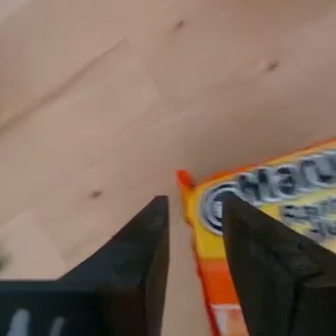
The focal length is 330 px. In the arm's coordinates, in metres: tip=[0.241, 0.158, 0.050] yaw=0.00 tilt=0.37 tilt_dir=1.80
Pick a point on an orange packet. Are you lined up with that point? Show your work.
Orange packet: at (328, 203)
Going straight down, the gripper lands at: (197, 200)
Error right in the image ≈ 0.050 m
Error up in the image ≈ 0.000 m
Image right, in the arm's axes = (cos(yaw), sin(yaw)) = (cos(0.00), sin(0.00)) = (1.000, 0.000)
Image up, in the arm's axes = (-sin(yaw), cos(yaw)) = (0.000, 1.000)
Move = error right · image right + error up · image up = 0.050 · (1.000, 0.000) + 0.000 · (0.000, 1.000) = (0.050, 0.000) m
Target = tip + move = (0.241, 0.158) + (0.050, 0.000) = (0.291, 0.158) m
Distance to move = √(0.050² + 0.000²) = 0.050 m
Lined up (within 0.02 m)? 0.050 ≥ 0.02, so no
